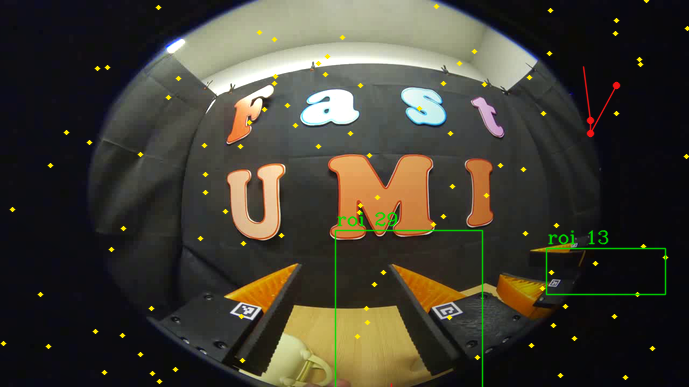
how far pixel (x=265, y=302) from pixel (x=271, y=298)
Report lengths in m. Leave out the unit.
0.007
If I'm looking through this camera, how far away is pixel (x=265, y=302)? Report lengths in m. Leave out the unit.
0.086
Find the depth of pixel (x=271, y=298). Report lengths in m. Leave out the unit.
0.093
